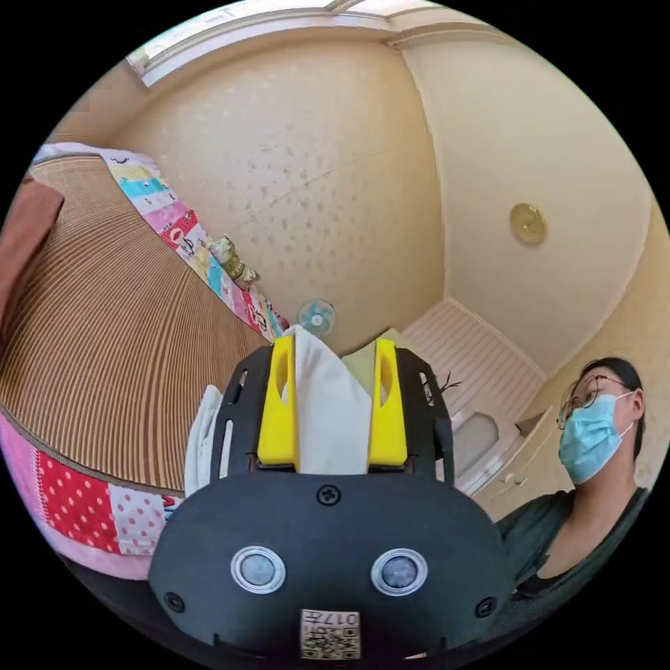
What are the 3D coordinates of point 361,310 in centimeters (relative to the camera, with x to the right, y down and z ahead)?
(32.7, -42.7, 267.3)

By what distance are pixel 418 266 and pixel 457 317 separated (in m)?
1.311

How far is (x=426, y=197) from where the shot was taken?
1947 millimetres

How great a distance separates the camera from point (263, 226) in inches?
58.23

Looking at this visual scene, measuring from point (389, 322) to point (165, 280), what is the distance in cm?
298.5

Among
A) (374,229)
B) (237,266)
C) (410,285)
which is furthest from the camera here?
(410,285)

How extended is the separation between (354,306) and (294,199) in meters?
1.496

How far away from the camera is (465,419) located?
233.3 centimetres

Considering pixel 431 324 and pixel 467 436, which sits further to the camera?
pixel 431 324

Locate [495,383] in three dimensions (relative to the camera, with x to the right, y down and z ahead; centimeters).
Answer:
(243.9, 63.7, 241.4)

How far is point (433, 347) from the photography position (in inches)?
121.59

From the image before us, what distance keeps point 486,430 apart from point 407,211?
10.128 feet

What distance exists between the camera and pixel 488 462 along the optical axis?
189.1 centimetres

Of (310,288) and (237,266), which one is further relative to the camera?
(310,288)

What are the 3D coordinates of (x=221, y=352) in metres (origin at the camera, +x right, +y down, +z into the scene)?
(-0.441, 0.041, 0.675)

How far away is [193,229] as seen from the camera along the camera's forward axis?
102.7cm

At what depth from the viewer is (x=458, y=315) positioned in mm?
3201

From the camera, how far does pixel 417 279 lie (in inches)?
110.36

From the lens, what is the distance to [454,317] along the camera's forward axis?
321.5 cm

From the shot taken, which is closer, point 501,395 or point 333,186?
point 333,186

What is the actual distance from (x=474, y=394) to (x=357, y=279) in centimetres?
237.0

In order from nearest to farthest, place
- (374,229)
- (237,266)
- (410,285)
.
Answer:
(237,266) < (374,229) < (410,285)

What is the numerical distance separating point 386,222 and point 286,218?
115.6 cm
